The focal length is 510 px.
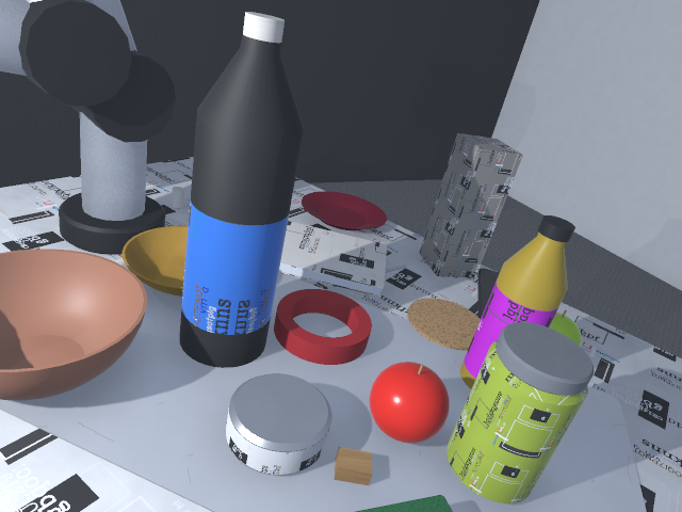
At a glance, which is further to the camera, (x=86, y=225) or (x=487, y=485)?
(x=86, y=225)

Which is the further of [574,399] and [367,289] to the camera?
[367,289]

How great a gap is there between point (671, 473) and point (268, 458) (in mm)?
399

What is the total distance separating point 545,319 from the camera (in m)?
0.494

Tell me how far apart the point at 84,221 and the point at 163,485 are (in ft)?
1.190

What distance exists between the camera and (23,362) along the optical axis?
1.465ft

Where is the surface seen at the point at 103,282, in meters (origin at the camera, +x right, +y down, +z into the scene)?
(-0.231, 0.025, 0.501)

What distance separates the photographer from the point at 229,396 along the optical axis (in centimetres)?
46.7

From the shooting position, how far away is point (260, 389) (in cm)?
43.4

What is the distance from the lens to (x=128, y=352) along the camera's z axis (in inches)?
19.25

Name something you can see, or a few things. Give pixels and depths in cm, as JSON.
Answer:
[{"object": "box", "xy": [469, 205], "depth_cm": 71.2}, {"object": "book", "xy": [334, 258], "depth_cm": 71.0}, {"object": "plate", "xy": [343, 210], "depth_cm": 89.6}]

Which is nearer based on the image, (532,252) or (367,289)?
(532,252)

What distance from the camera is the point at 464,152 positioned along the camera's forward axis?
709mm

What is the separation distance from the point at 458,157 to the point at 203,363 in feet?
1.457

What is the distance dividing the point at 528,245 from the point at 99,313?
16.43 inches

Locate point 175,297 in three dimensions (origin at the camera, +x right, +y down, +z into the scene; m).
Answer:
(-0.187, 0.046, 0.581)

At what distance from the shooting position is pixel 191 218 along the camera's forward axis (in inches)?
17.57

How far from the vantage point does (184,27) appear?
2.611m
